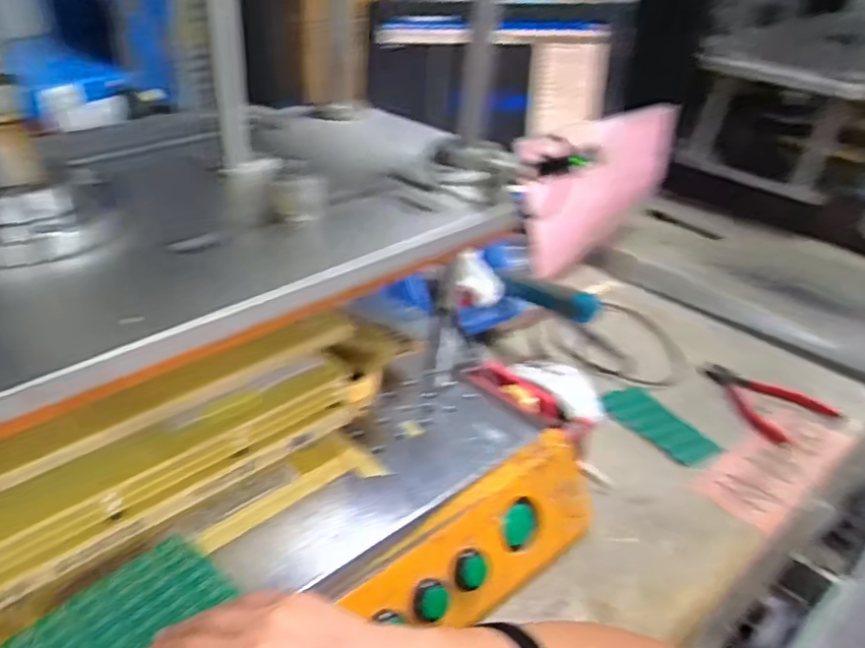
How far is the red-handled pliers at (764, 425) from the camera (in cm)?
75.8
